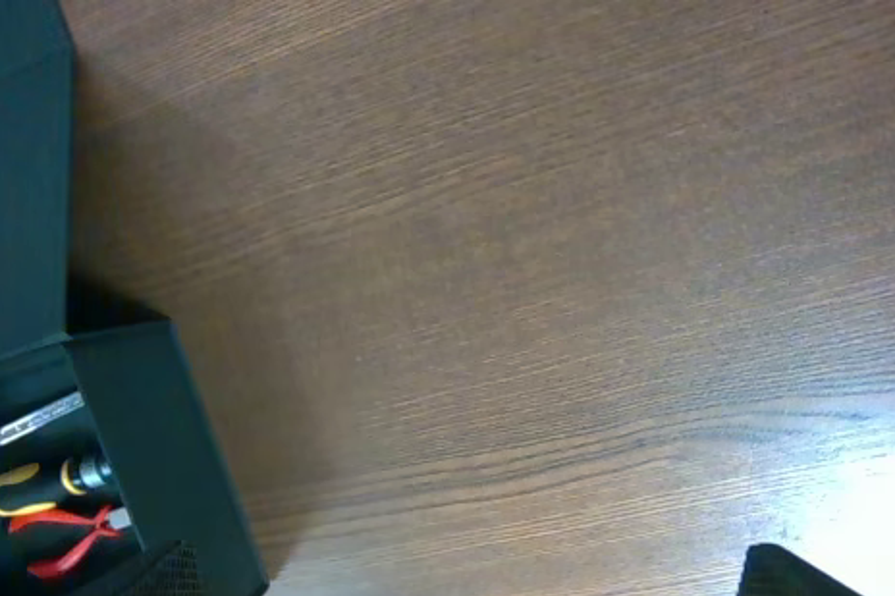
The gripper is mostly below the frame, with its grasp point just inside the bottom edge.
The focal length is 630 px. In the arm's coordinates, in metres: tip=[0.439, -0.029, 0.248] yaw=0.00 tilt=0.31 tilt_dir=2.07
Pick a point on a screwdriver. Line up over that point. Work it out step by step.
Screwdriver: pixel (31, 488)
Spot straight below the gripper: (541, 335)
Gap right in the picture: about -0.310 m
Gap up in the picture: about -0.100 m
Picture right, in the arm's axes = (cos(yaw), sin(yaw)) = (cos(0.00), sin(0.00)) = (1.000, 0.000)
Picture up, in the arm's axes = (-sin(yaw), cos(yaw)) = (0.000, 1.000)
Move = gap right * picture right + gap up * picture up = -0.310 * (1.000, 0.000) + (-0.100) * (0.000, 1.000) = (-0.310, -0.100) m
Goal = tip + move = (0.439, -0.029) + (-0.310, -0.100) = (0.129, -0.129) m
Length of the move = sqrt((-0.310)^2 + (-0.100)^2) = 0.326 m
Lined up before moving (within 0.02 m)? 0.326 >= 0.02, so no
